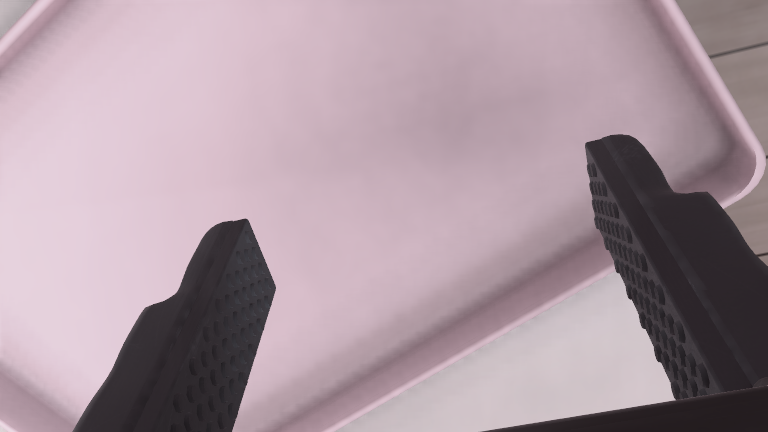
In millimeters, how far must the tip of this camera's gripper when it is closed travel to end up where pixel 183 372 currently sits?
63

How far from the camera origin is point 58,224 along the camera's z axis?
301 mm

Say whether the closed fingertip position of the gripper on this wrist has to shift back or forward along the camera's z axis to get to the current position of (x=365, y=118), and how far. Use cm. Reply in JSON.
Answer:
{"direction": "forward", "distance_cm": 11.9}

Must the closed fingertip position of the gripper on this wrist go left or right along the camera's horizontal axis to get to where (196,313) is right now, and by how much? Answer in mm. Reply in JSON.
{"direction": "left", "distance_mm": 42}

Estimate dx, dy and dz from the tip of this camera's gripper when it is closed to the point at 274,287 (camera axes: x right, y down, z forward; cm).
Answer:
(-3.4, 1.6, 0.9)

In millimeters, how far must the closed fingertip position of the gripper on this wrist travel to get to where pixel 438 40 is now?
123

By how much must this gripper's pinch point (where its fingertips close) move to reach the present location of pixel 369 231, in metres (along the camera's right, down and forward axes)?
(-0.014, 0.006, 0.145)

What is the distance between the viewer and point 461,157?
10.97 inches

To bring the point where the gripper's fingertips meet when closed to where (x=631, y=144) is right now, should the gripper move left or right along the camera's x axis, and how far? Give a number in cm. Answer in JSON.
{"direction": "right", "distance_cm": 4.0}

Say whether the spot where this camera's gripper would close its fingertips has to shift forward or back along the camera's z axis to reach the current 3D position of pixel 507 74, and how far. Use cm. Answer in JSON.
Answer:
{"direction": "forward", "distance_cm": 10.9}

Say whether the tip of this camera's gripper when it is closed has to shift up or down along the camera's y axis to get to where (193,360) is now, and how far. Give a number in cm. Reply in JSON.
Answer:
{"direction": "down", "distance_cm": 2.3}

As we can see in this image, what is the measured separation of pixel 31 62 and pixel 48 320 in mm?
128

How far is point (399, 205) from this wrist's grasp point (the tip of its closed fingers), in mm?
138

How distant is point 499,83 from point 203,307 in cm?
17.2

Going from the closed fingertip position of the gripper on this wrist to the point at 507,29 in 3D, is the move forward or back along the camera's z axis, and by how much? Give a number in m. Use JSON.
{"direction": "forward", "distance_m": 0.100}

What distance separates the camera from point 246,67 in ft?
0.865

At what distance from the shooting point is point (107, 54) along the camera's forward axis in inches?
10.36

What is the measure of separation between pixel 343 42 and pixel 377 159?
0.049m

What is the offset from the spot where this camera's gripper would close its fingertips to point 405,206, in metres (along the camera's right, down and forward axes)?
(0.001, -0.005, 0.138)

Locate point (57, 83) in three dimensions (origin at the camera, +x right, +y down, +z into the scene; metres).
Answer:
(-0.128, -0.052, 0.270)
